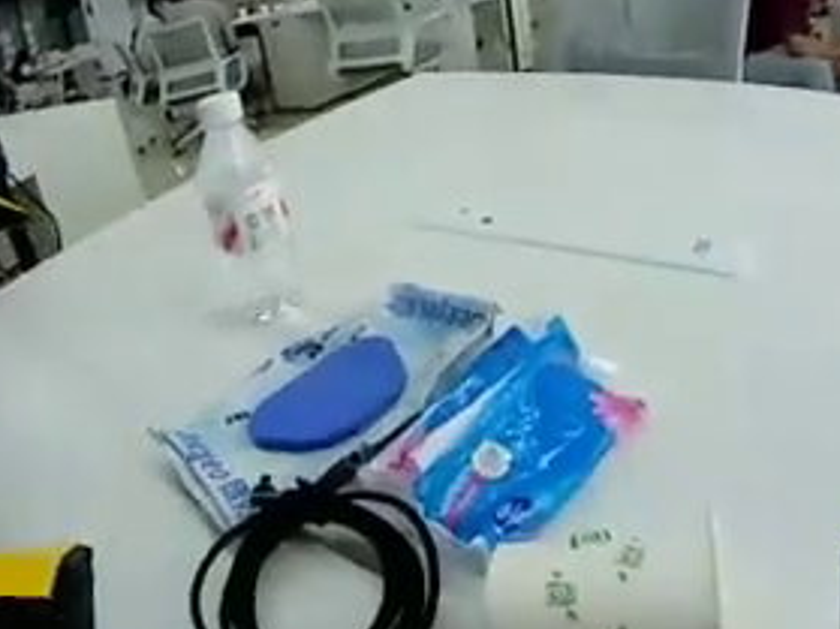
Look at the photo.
More than 3 centimeters wide: is that true of the blue packet located at (543, 431)?
A) Yes
B) No
Answer: A)
Tell me how far into the scene the blue packet located at (543, 431) sits, measured from the camera.
A) 7.2 centimeters
B) 19.2 centimeters
C) 11.8 centimeters
D) 31.4 centimeters
Answer: D)
Which is nearer in depth, the white cap located at (215, 109) or the paper cup located at (612, 606)?
A) the white cap
B) the paper cup
Answer: B)
What is the true 3D distance from the paper cup located at (612, 606) to the white cap located at (215, 109)?
A) 12.2 centimeters
B) 6.7 centimeters
C) 40.5 centimeters
D) 22.3 centimeters
Answer: C)
